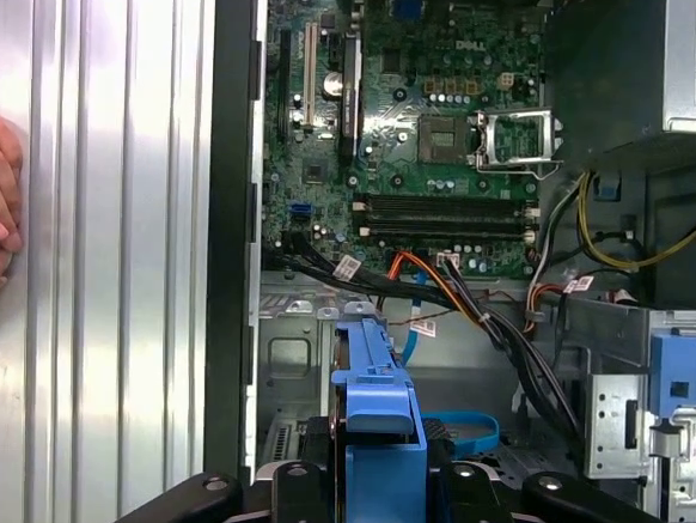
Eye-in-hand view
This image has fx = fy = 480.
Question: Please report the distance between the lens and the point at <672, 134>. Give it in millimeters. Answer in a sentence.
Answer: The point at <672, 134> is at a depth of 284mm.

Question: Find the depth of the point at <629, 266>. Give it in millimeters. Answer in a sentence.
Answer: The point at <629, 266> lies at roughly 381mm from the camera.

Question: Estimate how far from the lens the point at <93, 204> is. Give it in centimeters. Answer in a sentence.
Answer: The estimated depth of the point at <93, 204> from the camera is 41.2cm.

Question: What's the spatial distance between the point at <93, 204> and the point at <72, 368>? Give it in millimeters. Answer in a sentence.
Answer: Measured point to point, the point at <93, 204> and the point at <72, 368> are 146mm apart.

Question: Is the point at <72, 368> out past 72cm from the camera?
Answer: no

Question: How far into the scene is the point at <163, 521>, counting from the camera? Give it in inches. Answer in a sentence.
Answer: The point at <163, 521> appears at a camera distance of 3.6in.

